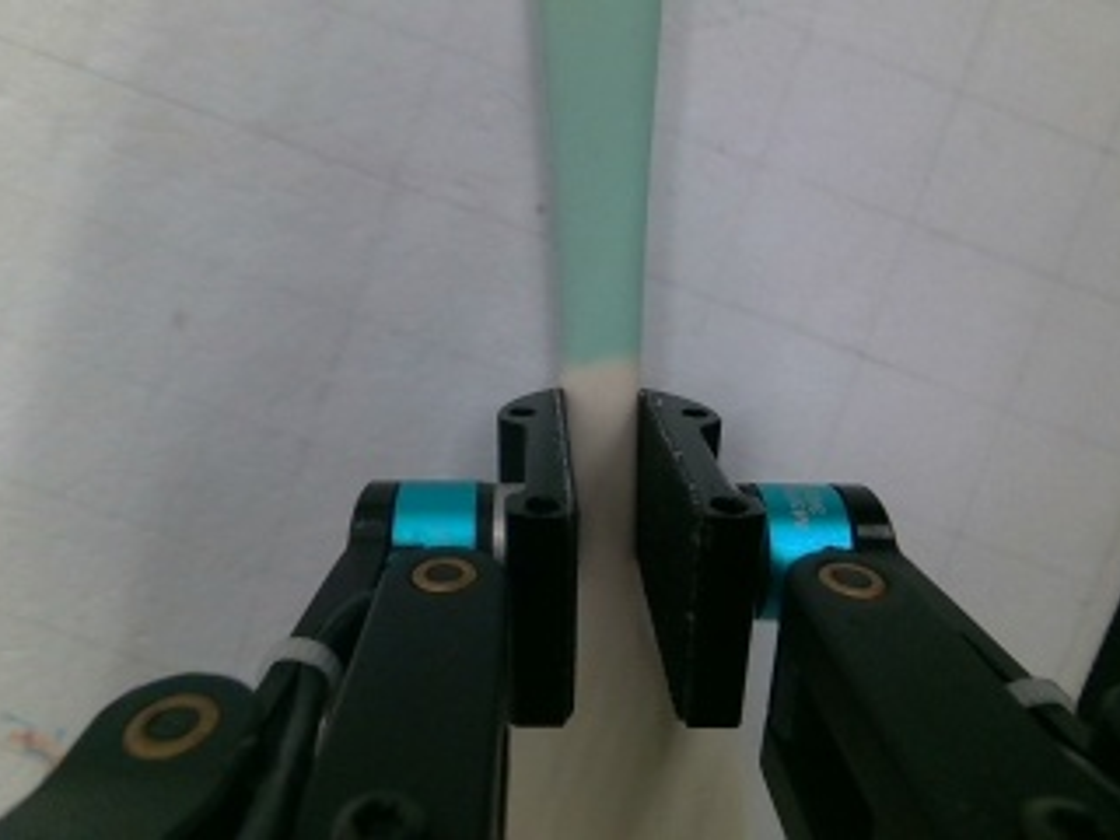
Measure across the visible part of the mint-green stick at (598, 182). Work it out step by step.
Real span ~ 1.3 cm
Opposite edges: (551, 182), (649, 182)
Span in pixels = 649 - 551 = 98 px
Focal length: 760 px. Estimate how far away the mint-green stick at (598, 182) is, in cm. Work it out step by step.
Distance = focal length * real span / span in pixels = 760 * 1.3 / 98 = 10.1 cm
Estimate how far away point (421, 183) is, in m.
0.11
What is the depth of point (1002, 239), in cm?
11.1
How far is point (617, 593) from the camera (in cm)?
9.5
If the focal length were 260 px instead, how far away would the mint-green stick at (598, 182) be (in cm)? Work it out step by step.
Distance = focal length * real span / span in pixels = 260 * 1.3 / 98 = 3.4 cm
